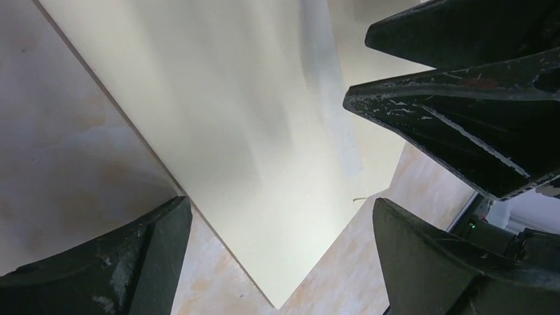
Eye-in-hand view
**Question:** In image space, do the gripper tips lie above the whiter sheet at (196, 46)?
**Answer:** No.

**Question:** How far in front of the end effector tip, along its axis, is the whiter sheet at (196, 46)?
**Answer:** It's 3.8 centimeters.

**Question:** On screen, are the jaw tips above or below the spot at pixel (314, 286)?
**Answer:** In the shot, the jaw tips are above the spot at pixel (314, 286).

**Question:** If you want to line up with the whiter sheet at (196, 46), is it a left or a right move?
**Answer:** The whiter sheet at (196, 46)? left.

